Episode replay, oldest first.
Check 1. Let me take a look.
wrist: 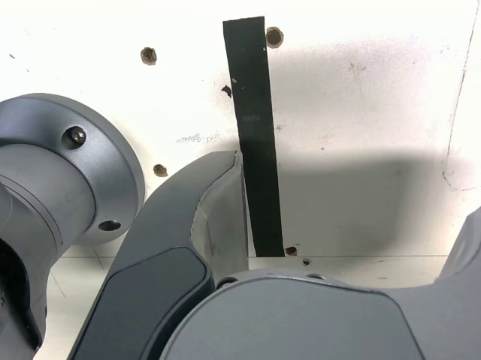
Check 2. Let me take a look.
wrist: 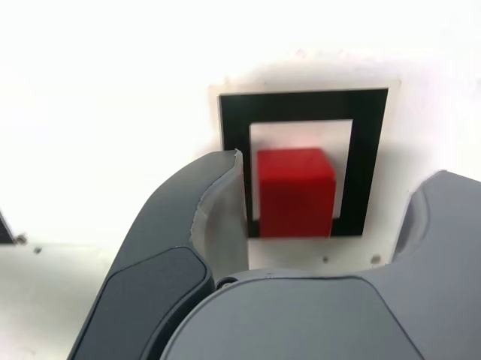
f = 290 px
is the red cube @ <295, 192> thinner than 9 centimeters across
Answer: yes
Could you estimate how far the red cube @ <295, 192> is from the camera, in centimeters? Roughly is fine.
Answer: 16 centimeters
